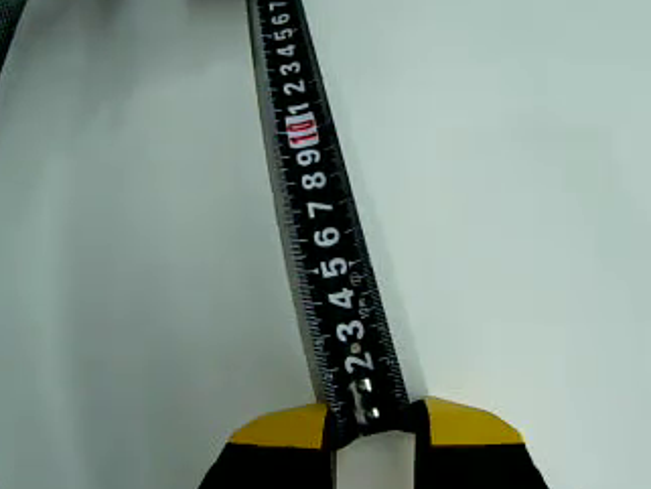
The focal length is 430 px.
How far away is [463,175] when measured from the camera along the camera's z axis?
14.5cm

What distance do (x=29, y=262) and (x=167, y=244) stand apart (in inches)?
2.90

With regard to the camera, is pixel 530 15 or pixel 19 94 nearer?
pixel 530 15

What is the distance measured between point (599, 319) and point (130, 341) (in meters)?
0.167

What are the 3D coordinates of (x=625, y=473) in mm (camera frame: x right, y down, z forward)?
(104, 89, 112)

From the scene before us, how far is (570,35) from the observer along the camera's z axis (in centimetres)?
15.5

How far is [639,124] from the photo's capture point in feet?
0.465

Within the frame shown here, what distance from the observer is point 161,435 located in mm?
136

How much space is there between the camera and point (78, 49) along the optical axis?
193 millimetres

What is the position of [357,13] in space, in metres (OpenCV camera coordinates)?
(0.012, -0.100, 0.168)

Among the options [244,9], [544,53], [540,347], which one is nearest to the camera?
[540,347]

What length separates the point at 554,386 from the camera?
12.5 cm

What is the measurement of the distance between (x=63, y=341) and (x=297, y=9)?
0.169 meters

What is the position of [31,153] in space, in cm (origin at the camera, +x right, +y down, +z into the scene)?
(-15.0, -3.9, 17.6)

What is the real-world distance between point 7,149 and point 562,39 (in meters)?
0.284

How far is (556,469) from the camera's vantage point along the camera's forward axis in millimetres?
117

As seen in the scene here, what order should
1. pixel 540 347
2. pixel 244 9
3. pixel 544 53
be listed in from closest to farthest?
pixel 540 347, pixel 544 53, pixel 244 9

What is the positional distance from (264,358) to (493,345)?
7.5 cm

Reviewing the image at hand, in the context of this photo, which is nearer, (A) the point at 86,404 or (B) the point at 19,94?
(A) the point at 86,404

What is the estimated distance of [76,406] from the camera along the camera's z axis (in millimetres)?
140

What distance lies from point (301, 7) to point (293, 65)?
36 millimetres

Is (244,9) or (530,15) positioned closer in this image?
(530,15)

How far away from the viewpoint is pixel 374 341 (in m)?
0.115
